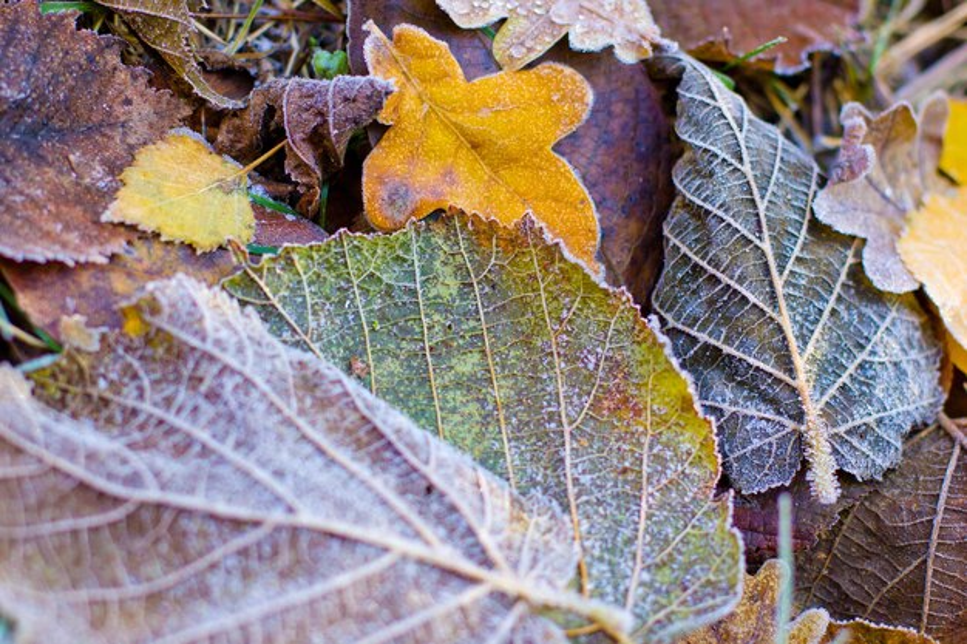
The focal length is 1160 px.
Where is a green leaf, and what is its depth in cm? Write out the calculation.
Pixel: (780, 308)
Opposite edges: (669, 57), (861, 477)
Apparent size = sqrt((861 - 669)^2 + (477 - 57)^2) = 462 px
Actual size: about 7.8 cm
Depth = focal length * actual size / apparent size = 1160 * 7.8 / 462 = 19.6 cm
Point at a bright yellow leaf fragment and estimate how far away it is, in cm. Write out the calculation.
Pixel: (475, 141)
Opposite edges: (369, 70), (592, 203)
Apparent size = sqrt((592 - 369)^2 + (203 - 70)^2) = 260 px
Actual size: about 4.3 cm
Depth = focal length * actual size / apparent size = 1160 * 4.3 / 260 = 19.2 cm
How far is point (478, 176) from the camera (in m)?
0.193
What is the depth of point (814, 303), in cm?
19.6
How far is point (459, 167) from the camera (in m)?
0.193
